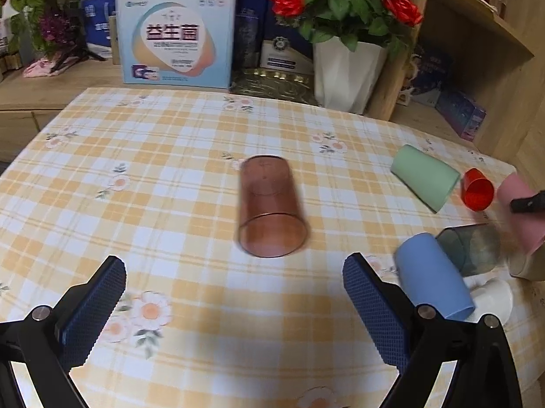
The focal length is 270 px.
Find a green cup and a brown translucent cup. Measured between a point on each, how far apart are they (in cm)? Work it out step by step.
Green cup: pixel (423, 173), depth ~ 32.4 cm
Brown translucent cup: pixel (272, 223), depth ~ 23.1 cm
Difference across the image ~ 24.9 cm
Depth difference = 32.4 - 23.1 = 9.3 cm
Straight-line distance = sqrt(difference across the image**2 + depth difference**2) = sqrt(24.9**2 + 9.3**2) = 26.6 cm
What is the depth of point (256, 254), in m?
0.263
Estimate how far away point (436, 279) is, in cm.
18.6
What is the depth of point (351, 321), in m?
0.215
